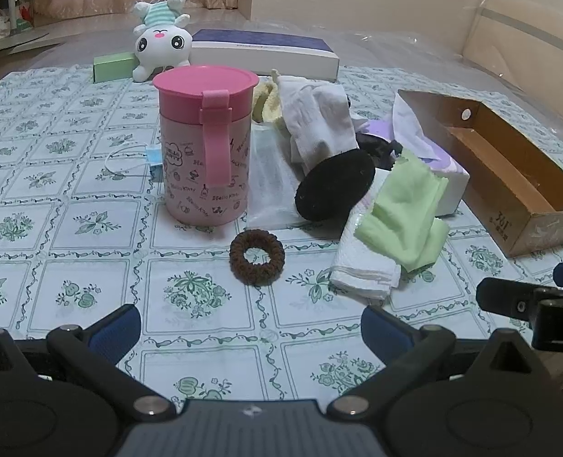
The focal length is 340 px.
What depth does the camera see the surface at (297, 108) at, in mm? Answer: Approximately 344 millimeters.
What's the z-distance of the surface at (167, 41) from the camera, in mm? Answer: Roughly 575 millimeters from the viewpoint.
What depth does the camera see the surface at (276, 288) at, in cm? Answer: 27.6 centimeters or so.
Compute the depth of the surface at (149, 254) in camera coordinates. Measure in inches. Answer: Approximately 11.1 inches.
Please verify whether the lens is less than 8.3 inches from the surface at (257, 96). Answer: no
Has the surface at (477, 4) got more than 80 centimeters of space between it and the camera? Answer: yes
